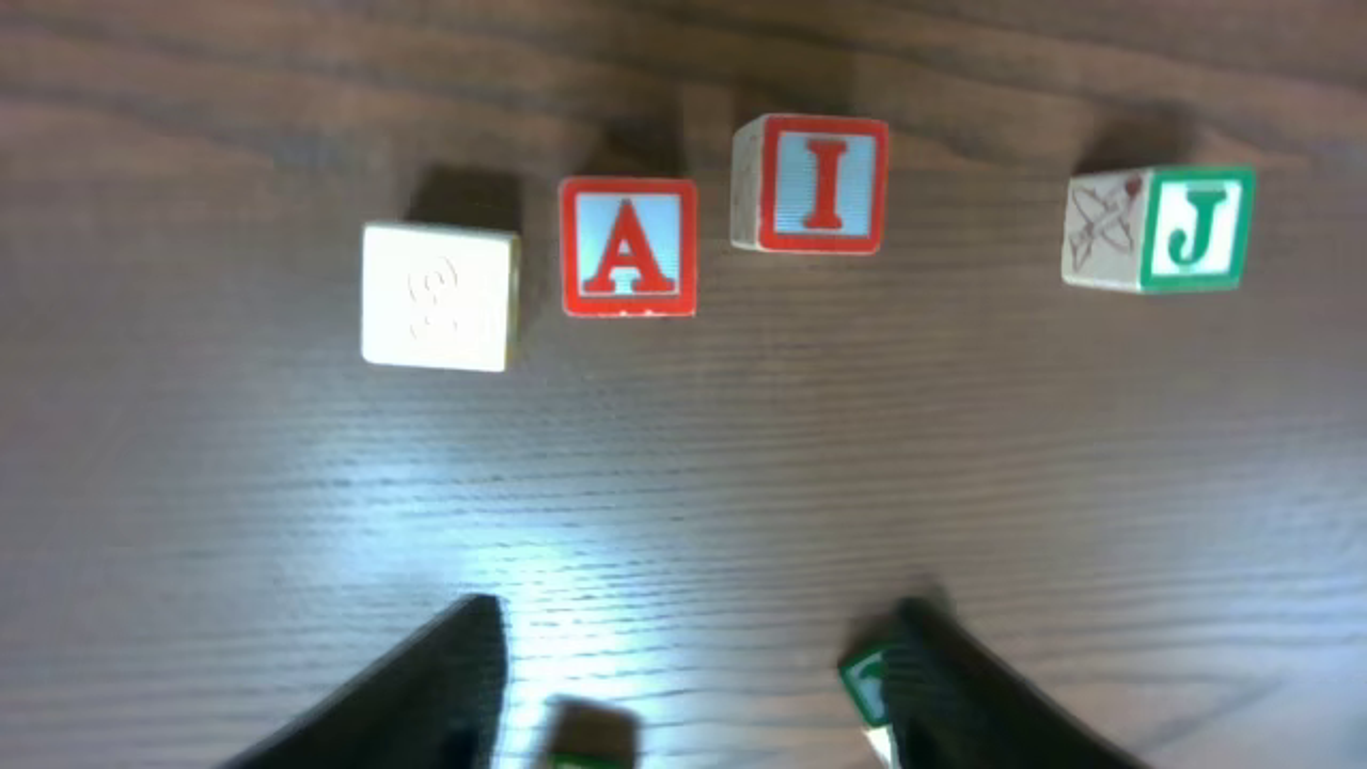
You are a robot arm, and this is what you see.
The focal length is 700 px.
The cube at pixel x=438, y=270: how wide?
3.1 cm
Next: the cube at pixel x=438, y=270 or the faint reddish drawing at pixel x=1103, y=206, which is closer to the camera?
The cube
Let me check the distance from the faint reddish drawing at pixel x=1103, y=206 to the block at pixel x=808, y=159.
8.9 cm
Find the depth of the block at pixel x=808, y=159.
15.4 cm
